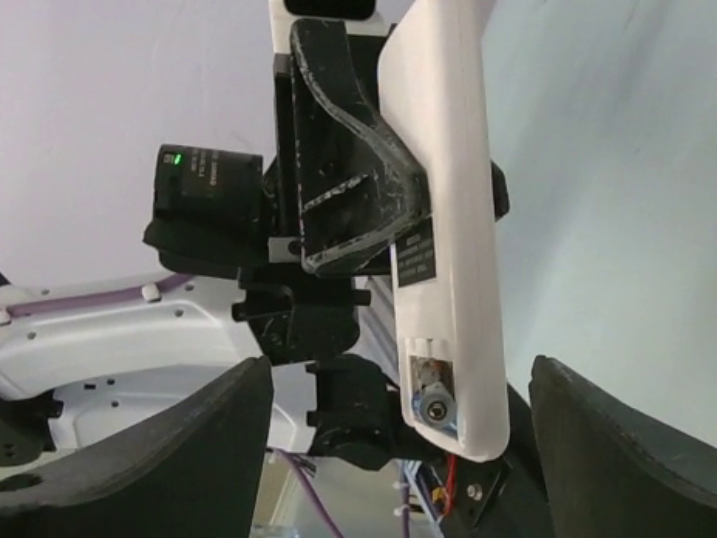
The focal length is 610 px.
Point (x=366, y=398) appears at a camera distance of 507 millimeters.
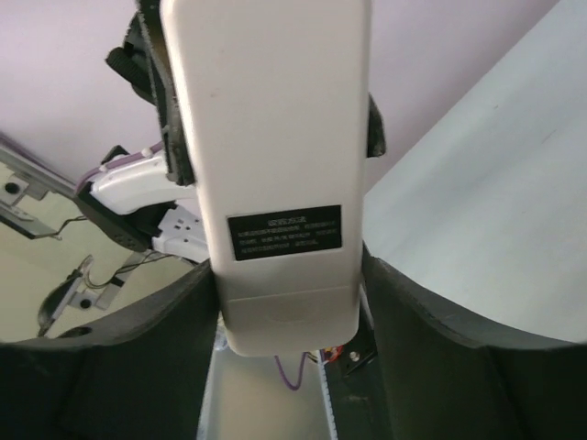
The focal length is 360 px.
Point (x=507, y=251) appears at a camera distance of 443 millimeters.
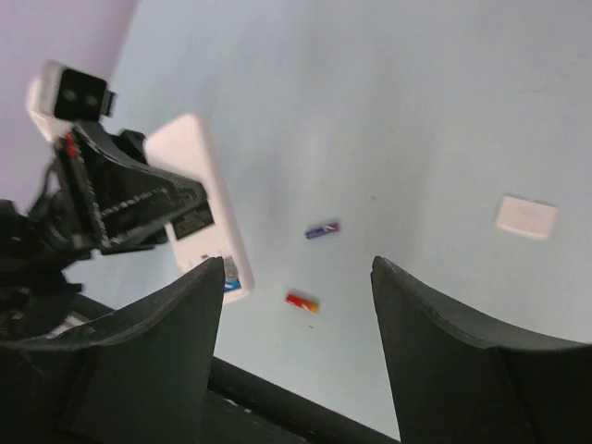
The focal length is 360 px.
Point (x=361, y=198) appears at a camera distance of 438 millimeters.
